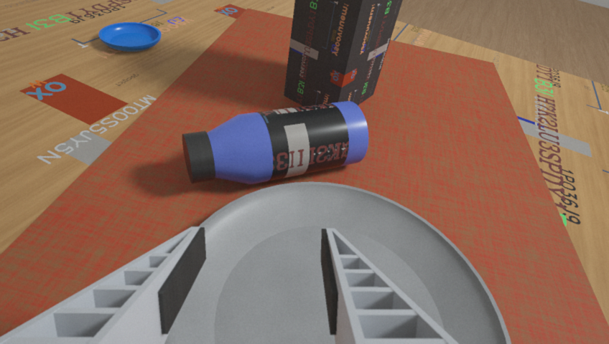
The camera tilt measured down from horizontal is 42 degrees.
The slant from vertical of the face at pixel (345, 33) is 0 degrees.
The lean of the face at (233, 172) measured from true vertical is 3 degrees.
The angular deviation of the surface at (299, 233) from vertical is 90 degrees.
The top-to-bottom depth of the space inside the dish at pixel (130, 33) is 0.8 cm.
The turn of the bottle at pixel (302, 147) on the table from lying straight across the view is 24 degrees.
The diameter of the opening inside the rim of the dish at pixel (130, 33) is 5.0 cm.
